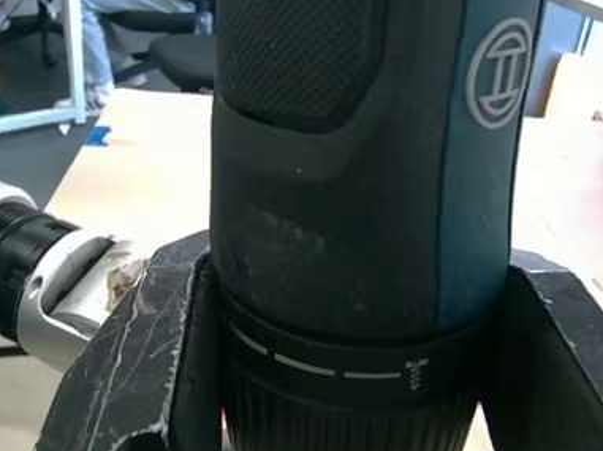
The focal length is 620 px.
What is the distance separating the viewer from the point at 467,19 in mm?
58

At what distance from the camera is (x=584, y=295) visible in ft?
0.240

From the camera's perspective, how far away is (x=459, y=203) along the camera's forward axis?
0.216 ft

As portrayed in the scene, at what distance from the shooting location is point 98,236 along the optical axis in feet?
0.845

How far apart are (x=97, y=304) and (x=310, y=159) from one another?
0.199 metres

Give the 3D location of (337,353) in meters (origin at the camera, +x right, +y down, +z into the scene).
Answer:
(0.004, 0.015, 0.072)

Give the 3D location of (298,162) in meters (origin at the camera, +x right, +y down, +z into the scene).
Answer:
(0.000, -0.007, 0.064)

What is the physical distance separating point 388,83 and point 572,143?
78.9cm

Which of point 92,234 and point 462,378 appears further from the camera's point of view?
point 92,234

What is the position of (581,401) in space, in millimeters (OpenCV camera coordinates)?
(28, 18, 62)

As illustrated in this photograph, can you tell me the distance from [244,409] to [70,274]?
18.6 centimetres

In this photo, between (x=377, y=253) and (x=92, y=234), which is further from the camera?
(x=92, y=234)

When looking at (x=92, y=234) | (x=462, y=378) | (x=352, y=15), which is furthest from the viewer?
(x=92, y=234)

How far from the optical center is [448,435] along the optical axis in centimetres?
8.3

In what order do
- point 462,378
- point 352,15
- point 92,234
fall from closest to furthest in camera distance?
point 352,15 → point 462,378 → point 92,234

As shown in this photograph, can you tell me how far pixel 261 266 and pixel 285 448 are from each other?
2.7 cm

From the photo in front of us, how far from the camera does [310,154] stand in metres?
0.063

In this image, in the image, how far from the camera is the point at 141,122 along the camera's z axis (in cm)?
65.0

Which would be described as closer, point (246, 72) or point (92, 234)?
point (246, 72)

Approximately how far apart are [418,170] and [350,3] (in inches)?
0.70

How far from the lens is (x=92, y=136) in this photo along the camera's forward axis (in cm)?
60.5

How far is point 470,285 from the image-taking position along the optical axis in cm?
7.2
